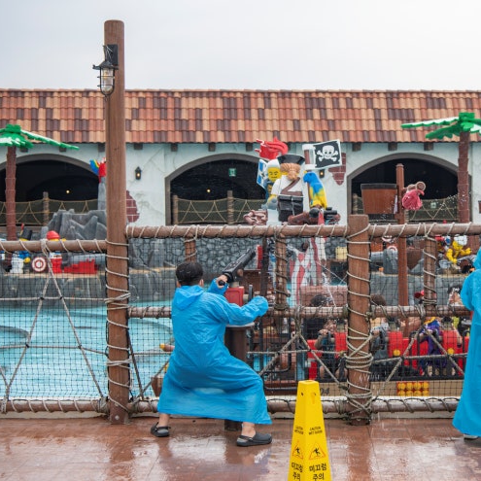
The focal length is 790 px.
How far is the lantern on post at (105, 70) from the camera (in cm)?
577.0
